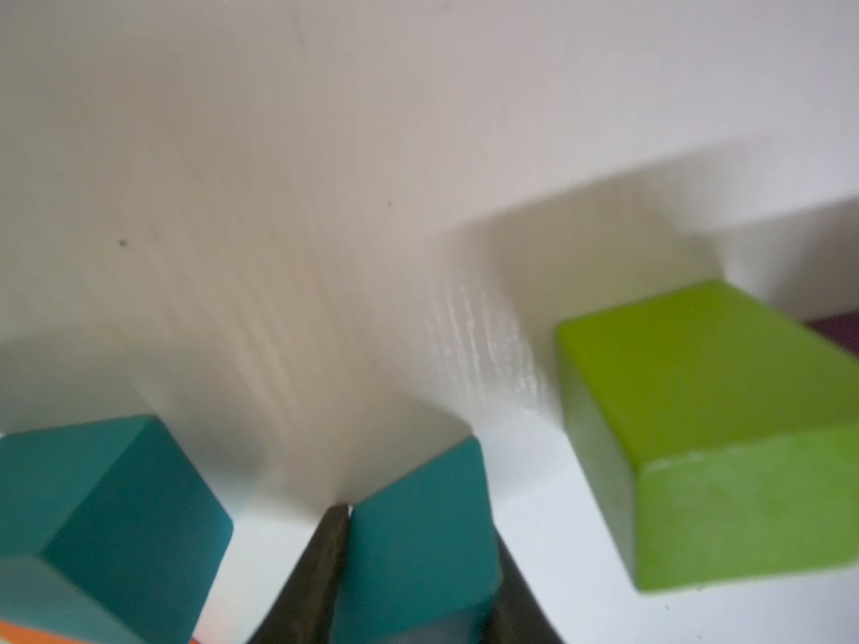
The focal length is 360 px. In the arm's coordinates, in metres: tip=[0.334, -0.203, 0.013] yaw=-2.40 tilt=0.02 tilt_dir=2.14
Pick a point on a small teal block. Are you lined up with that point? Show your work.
Small teal block: at (417, 547)
Where the gripper would land: (406, 517)
Error right in the image ≈ 0.002 m
Error up in the image ≈ 0.018 m (measured parallel to the ground, though from here the point appears below the landing spot)
Image right, in the arm's axes = (cos(yaw), sin(yaw)) = (cos(-2.40), sin(-2.40)) = (-0.737, -0.675)
Image up, in the arm's axes = (-sin(yaw), cos(yaw)) = (0.675, -0.737)
Move = error right × image right + error up × image up = 0.002 × (-0.737, -0.675) + 0.018 × (0.675, -0.737) = (0.011, -0.015) m
New position = tip + move = (0.334, -0.203) + (0.011, -0.015) = (0.345, -0.218) m
Distance to move = √(0.011² + (-0.015)²) = 0.019 m
Lined up (within 0.02 m)? 0.019 < 0.02, so yes
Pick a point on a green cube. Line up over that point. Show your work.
Green cube: at (728, 423)
Where the gripper would land: (406, 517)
Error right in the image ≈ 0.038 m
Error up in the image ≈ 0.060 m
Image right, in the arm's axes = (cos(yaw), sin(yaw)) = (cos(-2.40), sin(-2.40)) = (-0.737, -0.675)
Image up, in the arm's axes = (-sin(yaw), cos(yaw)) = (0.675, -0.737)
Move = error right × image right + error up × image up = 0.038 × (-0.737, -0.675) + 0.060 × (0.675, -0.737) = (0.012, -0.070) m
New position = tip + move = (0.334, -0.203) + (0.012, -0.070) = (0.346, -0.273) m
Distance to move = √(0.012² + (-0.070)²) = 0.071 m
Already lined up (within 0.02 m)? 0.071 ≥ 0.02, so no
